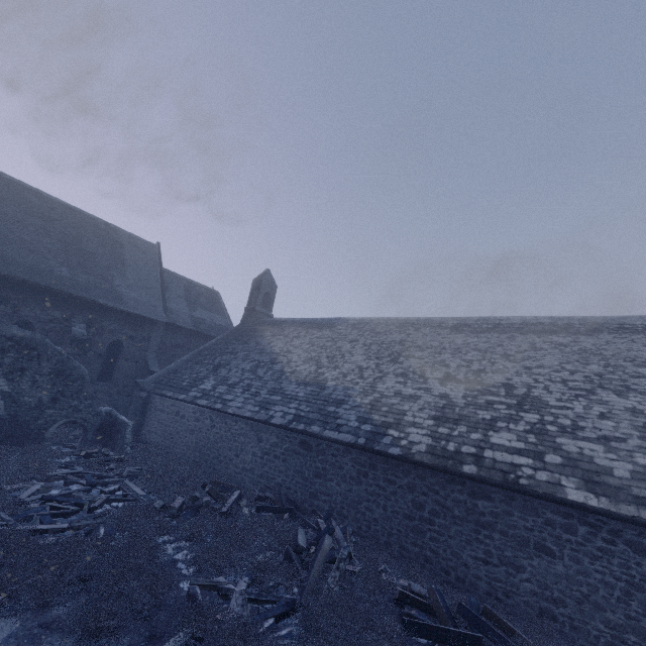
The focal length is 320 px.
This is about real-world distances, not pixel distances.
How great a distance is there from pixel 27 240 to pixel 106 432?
1136 cm

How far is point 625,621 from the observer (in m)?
6.16

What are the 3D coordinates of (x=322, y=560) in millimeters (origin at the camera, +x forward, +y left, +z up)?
(7430, 12, -5468)

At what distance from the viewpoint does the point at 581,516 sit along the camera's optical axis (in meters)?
6.91

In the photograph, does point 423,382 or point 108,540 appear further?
point 423,382

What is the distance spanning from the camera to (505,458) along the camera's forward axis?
8.27 meters

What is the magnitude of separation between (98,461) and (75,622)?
8736 mm

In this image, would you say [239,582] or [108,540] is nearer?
[239,582]

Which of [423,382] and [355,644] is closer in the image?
[355,644]

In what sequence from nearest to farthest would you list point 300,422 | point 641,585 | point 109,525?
point 641,585 → point 109,525 → point 300,422

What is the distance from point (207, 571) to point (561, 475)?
8154mm

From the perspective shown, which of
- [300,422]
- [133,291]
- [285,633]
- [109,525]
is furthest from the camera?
[133,291]

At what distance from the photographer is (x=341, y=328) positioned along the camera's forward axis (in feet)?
62.1

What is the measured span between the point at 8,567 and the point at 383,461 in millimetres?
8318

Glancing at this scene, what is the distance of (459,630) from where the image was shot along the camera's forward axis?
5754 mm

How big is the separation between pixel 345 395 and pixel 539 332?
847cm

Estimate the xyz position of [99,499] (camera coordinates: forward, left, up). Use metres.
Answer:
(9.30, 6.44, -5.07)

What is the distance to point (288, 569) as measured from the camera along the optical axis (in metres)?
7.20

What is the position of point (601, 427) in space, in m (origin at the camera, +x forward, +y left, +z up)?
(8.39, -7.22, -2.71)

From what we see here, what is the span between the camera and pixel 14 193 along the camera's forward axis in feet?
59.9

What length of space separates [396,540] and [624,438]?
631 centimetres

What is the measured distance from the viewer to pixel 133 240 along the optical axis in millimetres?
23625

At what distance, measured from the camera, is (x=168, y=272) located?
2567 cm
